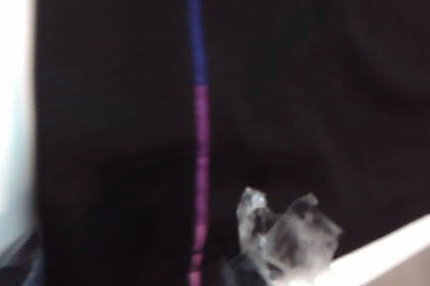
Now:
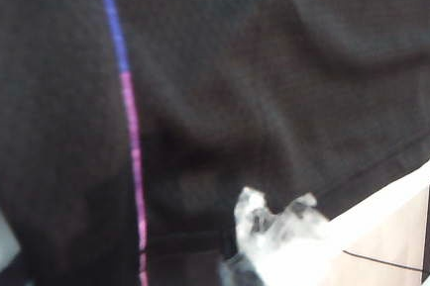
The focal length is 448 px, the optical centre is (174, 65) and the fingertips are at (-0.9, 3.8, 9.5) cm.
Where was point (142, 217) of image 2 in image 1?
[202, 221]
